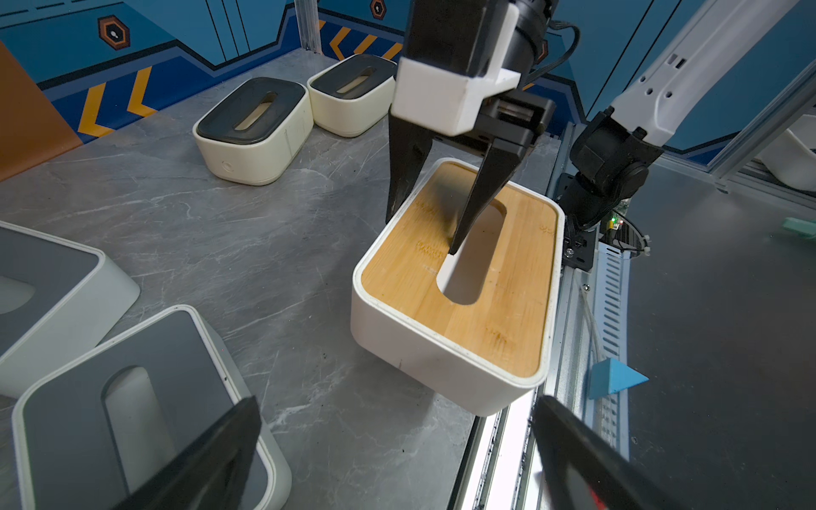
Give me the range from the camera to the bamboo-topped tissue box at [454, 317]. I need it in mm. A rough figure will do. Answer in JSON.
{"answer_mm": 169}
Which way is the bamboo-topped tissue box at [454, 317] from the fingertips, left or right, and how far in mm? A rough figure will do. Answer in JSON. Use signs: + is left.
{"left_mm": -33}
